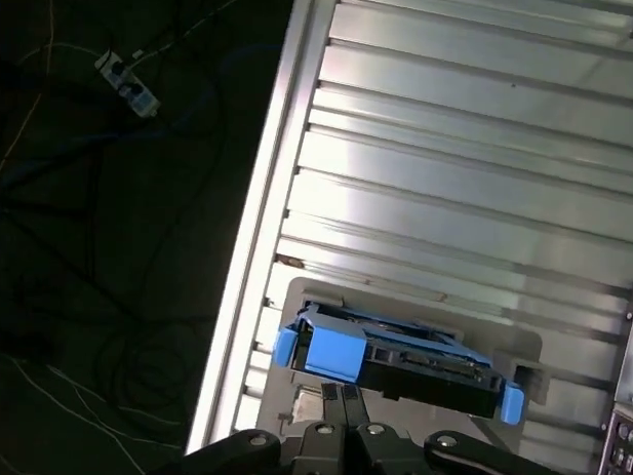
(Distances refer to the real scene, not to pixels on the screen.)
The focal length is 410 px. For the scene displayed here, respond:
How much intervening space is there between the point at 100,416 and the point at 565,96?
4.548ft

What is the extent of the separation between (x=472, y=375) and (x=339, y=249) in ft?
0.596

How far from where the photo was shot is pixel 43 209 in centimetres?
103.2

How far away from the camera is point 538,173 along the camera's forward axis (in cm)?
35.0

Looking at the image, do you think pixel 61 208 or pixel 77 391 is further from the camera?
pixel 77 391

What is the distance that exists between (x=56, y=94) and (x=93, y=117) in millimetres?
115

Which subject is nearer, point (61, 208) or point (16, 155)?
point (61, 208)

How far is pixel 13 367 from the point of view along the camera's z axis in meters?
1.217

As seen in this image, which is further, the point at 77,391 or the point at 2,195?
the point at 77,391

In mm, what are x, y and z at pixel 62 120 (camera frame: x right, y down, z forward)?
(-772, -355, 1220)

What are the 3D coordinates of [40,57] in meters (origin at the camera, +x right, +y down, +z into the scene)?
(-0.854, -0.556, 1.247)

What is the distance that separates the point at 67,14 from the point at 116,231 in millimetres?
689

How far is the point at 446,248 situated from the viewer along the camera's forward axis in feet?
1.156

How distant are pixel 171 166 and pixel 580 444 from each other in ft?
3.823

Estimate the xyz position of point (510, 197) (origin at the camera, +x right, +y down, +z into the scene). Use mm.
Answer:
(167, -34, 350)

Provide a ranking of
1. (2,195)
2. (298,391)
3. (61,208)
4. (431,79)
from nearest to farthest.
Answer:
1. (298,391)
2. (431,79)
3. (2,195)
4. (61,208)

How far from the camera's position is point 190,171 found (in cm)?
121.5

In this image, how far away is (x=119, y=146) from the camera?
1.225 meters

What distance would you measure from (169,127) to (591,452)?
1.226m

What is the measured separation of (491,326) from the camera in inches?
13.42

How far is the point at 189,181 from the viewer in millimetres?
1214

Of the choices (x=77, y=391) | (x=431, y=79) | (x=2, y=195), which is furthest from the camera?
(x=77, y=391)

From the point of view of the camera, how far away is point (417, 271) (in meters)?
0.352
